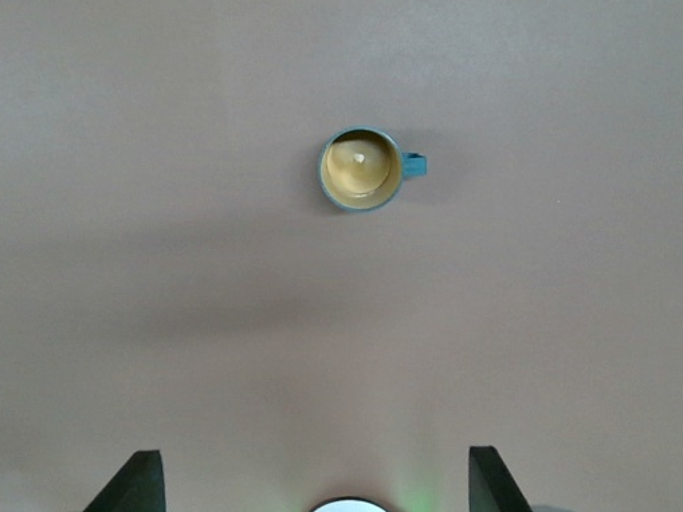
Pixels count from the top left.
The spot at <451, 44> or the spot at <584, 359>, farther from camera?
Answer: spot at <584, 359>
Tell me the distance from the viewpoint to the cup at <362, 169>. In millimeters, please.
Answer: 585
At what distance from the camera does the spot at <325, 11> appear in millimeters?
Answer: 551
